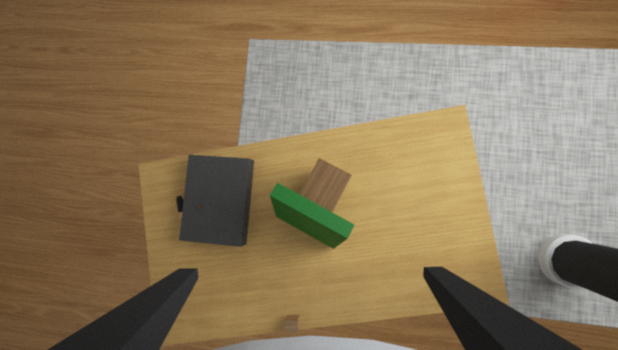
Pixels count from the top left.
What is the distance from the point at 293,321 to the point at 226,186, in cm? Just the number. 28
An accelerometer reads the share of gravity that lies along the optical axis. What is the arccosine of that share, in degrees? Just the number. 7
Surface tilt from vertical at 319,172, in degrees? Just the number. 90
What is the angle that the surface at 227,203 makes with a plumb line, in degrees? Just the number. 90
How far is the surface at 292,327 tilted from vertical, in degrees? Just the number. 90
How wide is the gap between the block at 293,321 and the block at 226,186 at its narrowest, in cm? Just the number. 16
